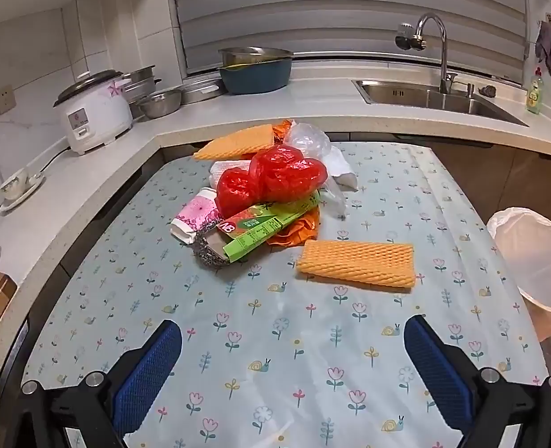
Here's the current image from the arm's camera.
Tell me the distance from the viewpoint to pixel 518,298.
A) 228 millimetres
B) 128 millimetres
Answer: A
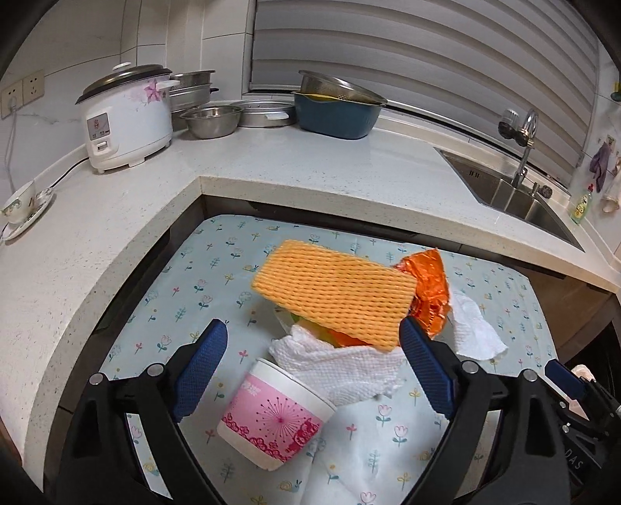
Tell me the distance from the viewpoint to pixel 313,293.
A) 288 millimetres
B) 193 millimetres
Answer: B
